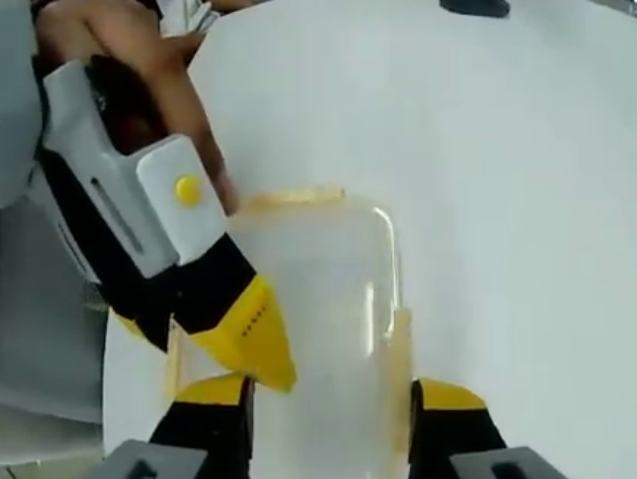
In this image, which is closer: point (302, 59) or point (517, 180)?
point (517, 180)
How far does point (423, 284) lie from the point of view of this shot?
~7.6 inches
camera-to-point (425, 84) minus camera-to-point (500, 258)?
~2.9 inches
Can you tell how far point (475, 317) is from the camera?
~6.9 inches
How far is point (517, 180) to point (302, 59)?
~10.6 inches
